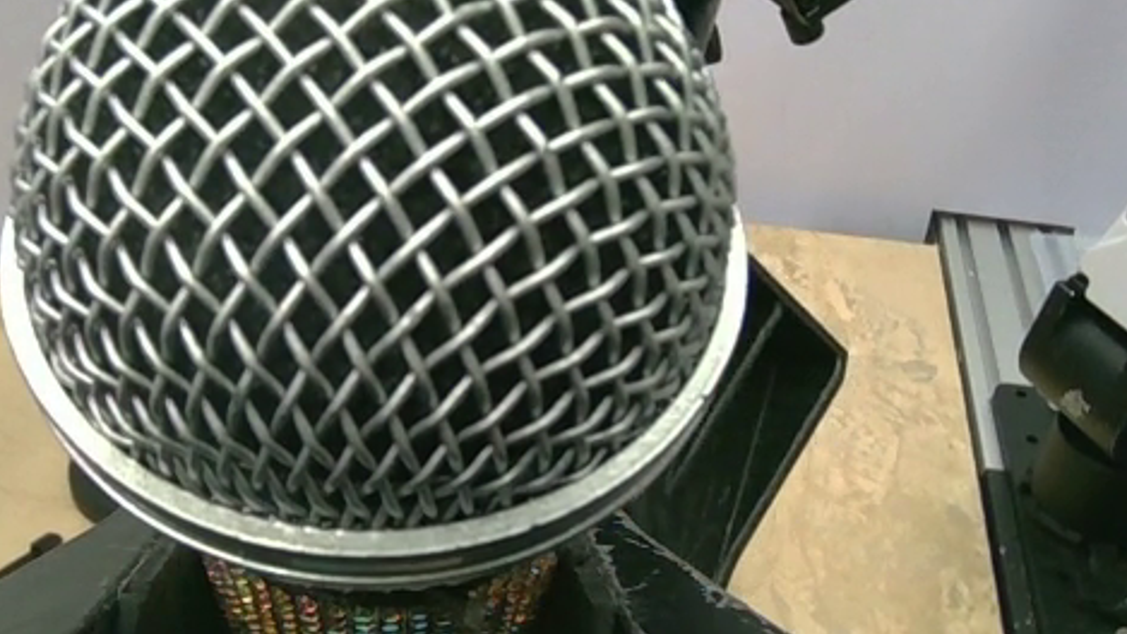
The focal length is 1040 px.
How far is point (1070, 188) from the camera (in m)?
0.758
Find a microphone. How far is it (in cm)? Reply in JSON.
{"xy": [376, 258], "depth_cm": 6.6}
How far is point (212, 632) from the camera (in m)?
0.118
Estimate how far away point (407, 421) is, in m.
0.070
